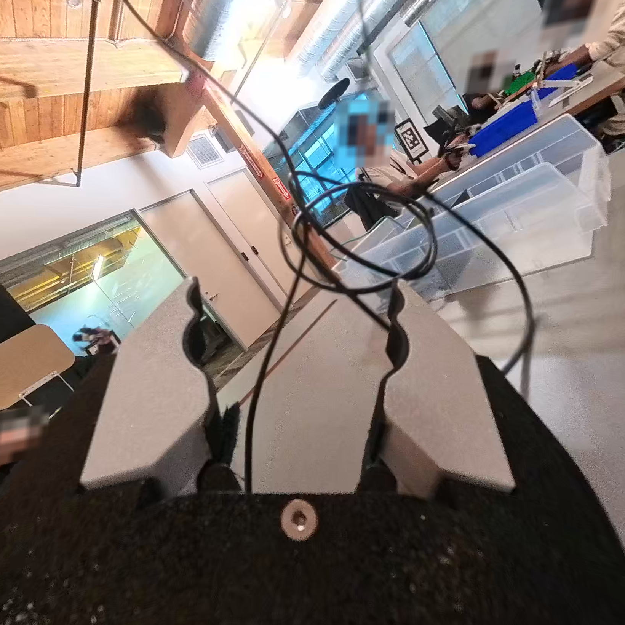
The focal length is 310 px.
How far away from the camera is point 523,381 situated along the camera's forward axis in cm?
22.5

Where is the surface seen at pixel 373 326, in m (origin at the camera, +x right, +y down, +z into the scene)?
(0.088, 0.021, 0.465)

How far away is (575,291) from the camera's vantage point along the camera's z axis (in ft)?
0.895

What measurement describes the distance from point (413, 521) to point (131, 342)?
8.4 cm

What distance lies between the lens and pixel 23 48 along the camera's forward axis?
2299 mm

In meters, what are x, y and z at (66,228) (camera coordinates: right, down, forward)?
(-2.819, -0.956, 3.316)

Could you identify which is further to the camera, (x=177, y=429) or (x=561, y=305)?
(x=561, y=305)

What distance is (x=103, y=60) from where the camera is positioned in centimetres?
270.0

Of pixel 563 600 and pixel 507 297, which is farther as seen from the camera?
pixel 507 297

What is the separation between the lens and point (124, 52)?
285.8 centimetres

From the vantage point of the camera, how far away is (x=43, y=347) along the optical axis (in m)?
1.303

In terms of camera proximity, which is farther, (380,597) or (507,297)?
(507,297)

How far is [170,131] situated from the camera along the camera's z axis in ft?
13.307

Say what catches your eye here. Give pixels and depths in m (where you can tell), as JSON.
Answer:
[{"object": "pale table", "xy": [583, 396], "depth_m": 0.191}, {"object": "person", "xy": [397, 175]}, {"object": "thin black cable", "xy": [362, 242]}]

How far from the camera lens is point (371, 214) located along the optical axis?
2.074m

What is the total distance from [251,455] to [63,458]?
32.6cm

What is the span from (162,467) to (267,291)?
4.933 m

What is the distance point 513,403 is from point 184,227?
15.764 feet
